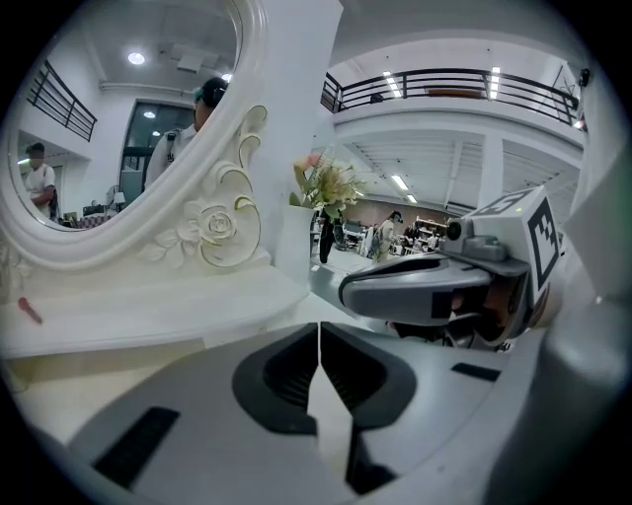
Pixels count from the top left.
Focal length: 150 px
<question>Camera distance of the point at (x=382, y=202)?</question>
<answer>431 cm</answer>
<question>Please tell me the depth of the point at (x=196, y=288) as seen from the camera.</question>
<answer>20 cm</answer>
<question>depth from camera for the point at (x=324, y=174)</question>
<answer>27 cm</answer>
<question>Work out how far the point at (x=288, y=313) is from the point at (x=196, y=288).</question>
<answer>17 cm</answer>
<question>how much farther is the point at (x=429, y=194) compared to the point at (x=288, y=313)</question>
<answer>373 cm</answer>
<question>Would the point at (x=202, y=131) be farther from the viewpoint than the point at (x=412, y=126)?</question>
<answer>nope</answer>
